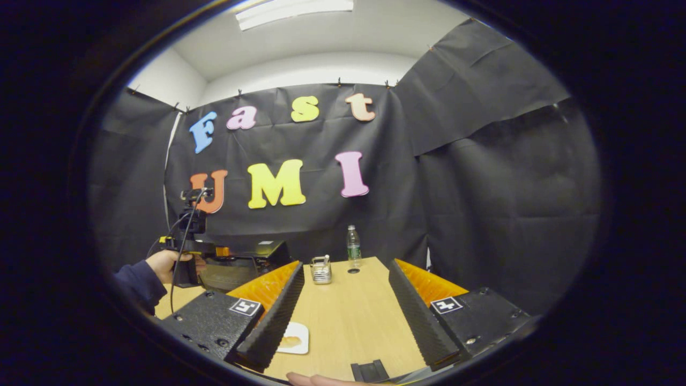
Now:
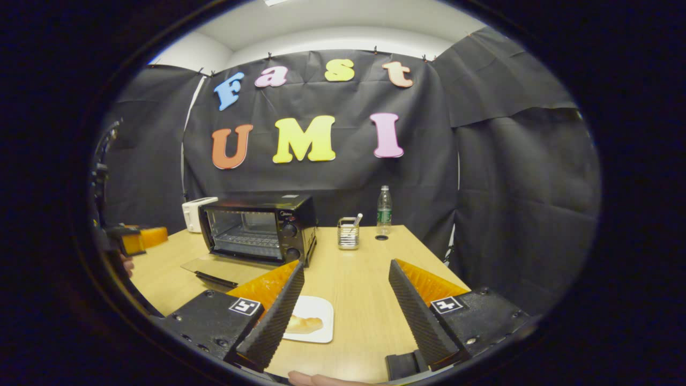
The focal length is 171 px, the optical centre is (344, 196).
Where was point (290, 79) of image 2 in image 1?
[259, 120]
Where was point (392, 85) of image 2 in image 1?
[355, 120]
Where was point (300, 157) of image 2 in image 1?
[273, 202]
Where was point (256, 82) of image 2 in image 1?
[228, 124]
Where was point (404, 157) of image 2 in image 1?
[371, 193]
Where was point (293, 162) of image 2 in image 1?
[267, 207]
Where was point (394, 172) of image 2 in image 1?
[362, 208]
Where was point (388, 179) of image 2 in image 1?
[357, 216]
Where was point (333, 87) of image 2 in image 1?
[300, 128]
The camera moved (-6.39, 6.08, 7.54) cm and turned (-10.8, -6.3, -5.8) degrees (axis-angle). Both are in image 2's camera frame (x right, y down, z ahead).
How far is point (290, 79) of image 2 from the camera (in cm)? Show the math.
In image 1: (259, 120)
Lens distortion: too large to triangulate
Depth by eye ≈ 85.0 cm
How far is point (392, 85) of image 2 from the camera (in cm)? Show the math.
In image 1: (355, 120)
Lens distortion: too large to triangulate
Depth by eye ≈ 85.6 cm
